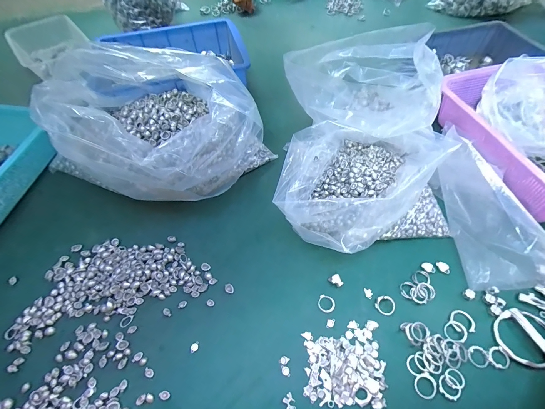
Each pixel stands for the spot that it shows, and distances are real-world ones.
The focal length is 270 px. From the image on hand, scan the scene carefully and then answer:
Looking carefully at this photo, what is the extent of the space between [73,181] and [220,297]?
0.39 m

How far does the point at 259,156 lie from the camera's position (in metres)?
0.47

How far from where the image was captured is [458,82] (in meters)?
0.48

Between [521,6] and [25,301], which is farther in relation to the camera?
[521,6]

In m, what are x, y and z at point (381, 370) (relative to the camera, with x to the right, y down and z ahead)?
(0.120, 0.183, 0.296)

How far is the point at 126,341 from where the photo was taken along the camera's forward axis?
32.3 cm

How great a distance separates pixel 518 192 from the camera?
1.325 ft

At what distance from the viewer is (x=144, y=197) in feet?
1.28

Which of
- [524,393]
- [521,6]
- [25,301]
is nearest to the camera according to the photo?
[524,393]

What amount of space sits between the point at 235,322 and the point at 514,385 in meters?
0.31

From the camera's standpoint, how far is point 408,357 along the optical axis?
0.30 m

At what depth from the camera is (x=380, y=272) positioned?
35.9 cm

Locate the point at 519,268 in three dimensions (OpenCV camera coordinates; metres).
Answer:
(0.322, 0.083, 0.351)

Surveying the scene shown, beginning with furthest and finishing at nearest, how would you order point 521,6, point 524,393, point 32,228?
point 521,6, point 32,228, point 524,393

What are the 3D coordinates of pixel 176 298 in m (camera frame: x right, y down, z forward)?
(-0.125, 0.122, 0.350)

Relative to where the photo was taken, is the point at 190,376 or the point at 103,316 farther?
the point at 103,316

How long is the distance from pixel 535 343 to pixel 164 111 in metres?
0.55

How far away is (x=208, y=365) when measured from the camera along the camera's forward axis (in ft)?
1.01

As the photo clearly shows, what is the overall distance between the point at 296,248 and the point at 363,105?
0.28 meters

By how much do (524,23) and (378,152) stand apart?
720mm

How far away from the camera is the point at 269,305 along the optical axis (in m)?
0.35

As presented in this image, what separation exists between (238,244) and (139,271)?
0.448ft

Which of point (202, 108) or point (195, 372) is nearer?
point (195, 372)
